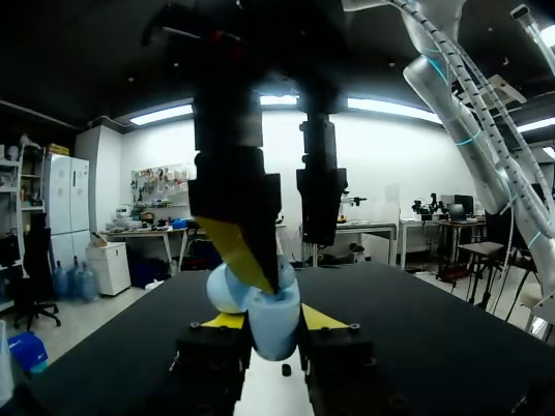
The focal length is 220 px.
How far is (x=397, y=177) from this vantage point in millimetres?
3106

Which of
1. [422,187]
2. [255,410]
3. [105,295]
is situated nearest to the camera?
[255,410]

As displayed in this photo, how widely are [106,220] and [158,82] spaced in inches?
92.01

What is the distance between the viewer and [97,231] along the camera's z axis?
2467 millimetres

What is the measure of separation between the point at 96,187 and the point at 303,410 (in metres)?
3.731

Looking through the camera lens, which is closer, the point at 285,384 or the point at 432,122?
the point at 285,384

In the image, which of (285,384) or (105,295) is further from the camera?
(105,295)

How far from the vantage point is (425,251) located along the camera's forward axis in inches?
121.51

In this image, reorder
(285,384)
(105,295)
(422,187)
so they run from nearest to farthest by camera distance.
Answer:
(285,384)
(105,295)
(422,187)

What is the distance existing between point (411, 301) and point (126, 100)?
412.3 centimetres

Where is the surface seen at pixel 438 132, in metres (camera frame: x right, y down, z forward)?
(3.056, -1.508, 3.164)

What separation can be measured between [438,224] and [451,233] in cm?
74.9

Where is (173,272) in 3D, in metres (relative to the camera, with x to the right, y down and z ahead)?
(-1.317, 0.797, 2.446)

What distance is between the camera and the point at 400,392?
13.5 centimetres

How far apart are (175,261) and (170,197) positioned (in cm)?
102.1

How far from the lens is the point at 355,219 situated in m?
2.892

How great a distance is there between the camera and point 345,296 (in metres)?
0.420

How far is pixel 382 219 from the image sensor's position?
2819 mm

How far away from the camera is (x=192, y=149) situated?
312.8 centimetres

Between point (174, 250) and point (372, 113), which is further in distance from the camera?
point (372, 113)

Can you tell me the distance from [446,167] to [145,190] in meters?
5.272

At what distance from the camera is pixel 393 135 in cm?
316.6

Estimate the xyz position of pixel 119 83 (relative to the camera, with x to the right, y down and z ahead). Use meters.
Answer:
(-2.610, -2.152, 2.479)
